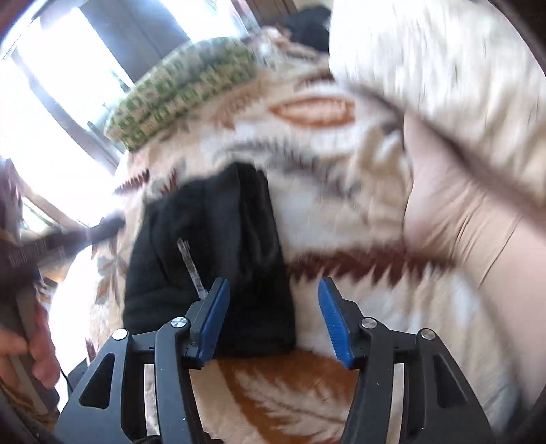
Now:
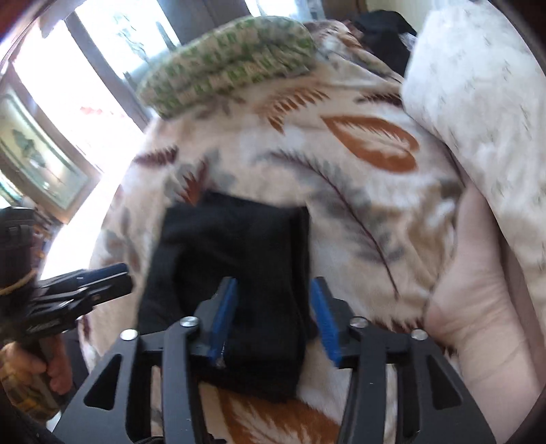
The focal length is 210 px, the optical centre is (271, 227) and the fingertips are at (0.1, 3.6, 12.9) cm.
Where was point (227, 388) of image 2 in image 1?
[229, 358]
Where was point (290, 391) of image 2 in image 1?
[291, 344]
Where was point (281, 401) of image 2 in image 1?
[284, 353]
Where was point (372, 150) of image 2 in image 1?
[314, 119]
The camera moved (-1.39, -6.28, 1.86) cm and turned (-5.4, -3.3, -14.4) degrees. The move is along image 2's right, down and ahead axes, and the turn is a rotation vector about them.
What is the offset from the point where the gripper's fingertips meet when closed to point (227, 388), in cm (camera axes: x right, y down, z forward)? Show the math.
Same point in image 1: (229, 358)
Lens distortion: too large to triangulate
Depth ≈ 15.1 cm
Right of the camera ≈ -4.1 cm
Down from the camera ≈ 15.1 cm
From the fingertips = (right, down, depth) - fingertips = (-4.1, 15.1, 15.1) - (0.1, 3.6, 12.9) = (-4.2, 11.5, 2.2) cm
Would closing now pinch that exact spot? no
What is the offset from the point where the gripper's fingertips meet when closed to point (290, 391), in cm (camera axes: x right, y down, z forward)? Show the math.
Same point in image 1: (291, 344)
Lens distortion: too large to triangulate
Depth ≈ 13.3 cm
Right of the camera ≈ 1.6 cm
Down from the camera ≈ 13.4 cm
From the fingertips = (right, down, depth) - fingertips = (1.6, 13.4, 13.3) - (0.1, 3.6, 12.9) = (1.5, 9.8, 0.4) cm
Would closing now pinch that exact spot? no
